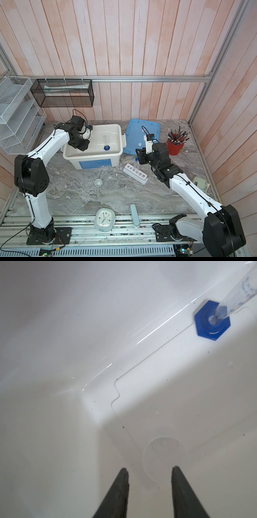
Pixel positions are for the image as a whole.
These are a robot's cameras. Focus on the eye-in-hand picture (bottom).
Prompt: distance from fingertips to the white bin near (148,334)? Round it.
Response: Approx. 15 cm.

